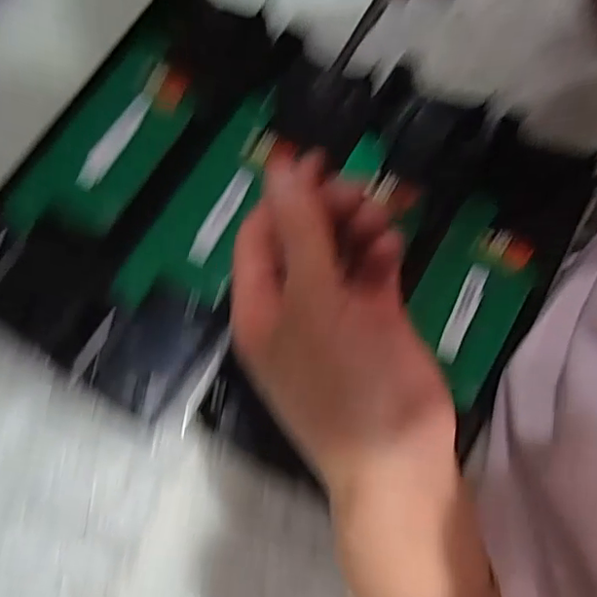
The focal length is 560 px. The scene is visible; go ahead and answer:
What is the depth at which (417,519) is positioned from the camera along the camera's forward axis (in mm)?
190

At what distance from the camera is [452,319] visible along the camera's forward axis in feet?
1.039

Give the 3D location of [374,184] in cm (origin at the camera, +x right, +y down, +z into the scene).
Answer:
(4.1, -6.2, 33.2)

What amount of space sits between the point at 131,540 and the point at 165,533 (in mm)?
18

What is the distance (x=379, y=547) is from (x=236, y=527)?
109 millimetres

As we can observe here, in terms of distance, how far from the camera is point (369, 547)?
0.192 m

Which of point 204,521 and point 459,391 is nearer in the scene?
point 204,521

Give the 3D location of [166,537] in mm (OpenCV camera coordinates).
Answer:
(-69, 124, 273)

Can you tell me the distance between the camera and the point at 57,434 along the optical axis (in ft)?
0.912

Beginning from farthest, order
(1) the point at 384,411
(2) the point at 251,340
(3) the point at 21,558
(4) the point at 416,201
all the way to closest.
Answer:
(4) the point at 416,201 > (3) the point at 21,558 > (2) the point at 251,340 > (1) the point at 384,411

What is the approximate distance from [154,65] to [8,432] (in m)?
0.221

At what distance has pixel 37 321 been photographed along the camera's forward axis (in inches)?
11.18

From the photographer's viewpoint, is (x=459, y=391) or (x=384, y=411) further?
(x=459, y=391)

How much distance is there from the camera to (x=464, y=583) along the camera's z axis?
192 mm

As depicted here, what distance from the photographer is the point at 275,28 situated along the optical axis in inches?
14.13

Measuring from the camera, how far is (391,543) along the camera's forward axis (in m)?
0.191

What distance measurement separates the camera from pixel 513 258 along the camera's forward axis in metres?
0.326

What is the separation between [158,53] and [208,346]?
6.82 inches

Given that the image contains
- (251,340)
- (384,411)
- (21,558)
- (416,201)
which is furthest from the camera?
(416,201)

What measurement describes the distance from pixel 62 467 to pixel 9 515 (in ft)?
0.126

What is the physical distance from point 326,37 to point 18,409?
28.1 centimetres

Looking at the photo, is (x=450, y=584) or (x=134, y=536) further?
(x=134, y=536)

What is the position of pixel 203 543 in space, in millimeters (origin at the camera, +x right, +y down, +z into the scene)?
(-49, 128, 275)
